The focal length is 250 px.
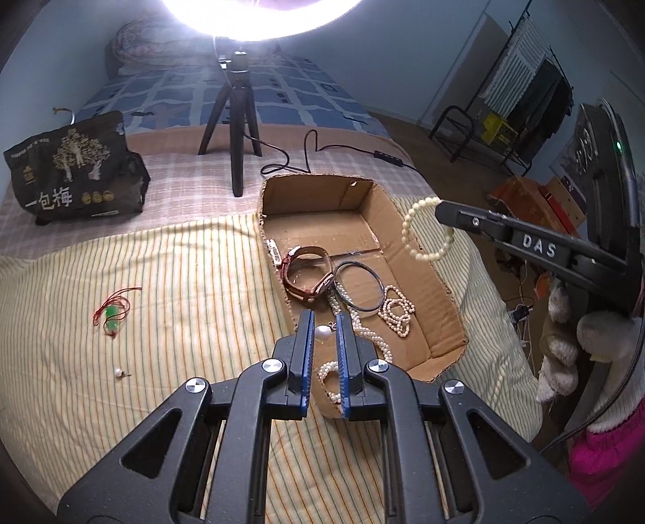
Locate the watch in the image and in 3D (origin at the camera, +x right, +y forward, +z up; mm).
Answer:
(306,274), at (-18, 290, -24)

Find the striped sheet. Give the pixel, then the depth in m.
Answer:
(182, 306), 0.226 m

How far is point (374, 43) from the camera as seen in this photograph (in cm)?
120.8

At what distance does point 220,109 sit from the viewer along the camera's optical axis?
0.30 metres

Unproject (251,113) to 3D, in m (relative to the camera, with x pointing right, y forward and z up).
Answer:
(-0.109, 0.327, 0.215)

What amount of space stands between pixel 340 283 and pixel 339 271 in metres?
0.02

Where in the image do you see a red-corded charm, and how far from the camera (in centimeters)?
(112, 312), 18.9 centimeters

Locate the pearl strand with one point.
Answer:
(365,335)

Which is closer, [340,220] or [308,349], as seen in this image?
[308,349]

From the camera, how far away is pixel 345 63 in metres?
1.32

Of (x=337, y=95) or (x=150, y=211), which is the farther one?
(x=337, y=95)

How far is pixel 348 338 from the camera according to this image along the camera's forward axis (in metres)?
0.09

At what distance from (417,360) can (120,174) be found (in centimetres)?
41.8

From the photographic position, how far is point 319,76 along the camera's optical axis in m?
0.93

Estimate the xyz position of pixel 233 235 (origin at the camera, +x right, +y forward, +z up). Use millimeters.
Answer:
(-109, 291, 23)

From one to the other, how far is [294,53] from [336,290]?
1.58 m

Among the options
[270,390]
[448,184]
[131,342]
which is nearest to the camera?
[270,390]

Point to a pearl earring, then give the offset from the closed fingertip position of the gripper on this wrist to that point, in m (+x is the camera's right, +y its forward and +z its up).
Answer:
(323, 333), offset (0.001, 0.118, -0.047)

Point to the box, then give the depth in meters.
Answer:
[423,278], 0.288 meters

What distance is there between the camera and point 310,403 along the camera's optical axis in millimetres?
209

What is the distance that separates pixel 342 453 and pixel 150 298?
0.26 m

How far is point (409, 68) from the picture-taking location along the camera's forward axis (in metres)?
1.42

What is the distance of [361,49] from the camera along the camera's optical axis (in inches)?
48.91
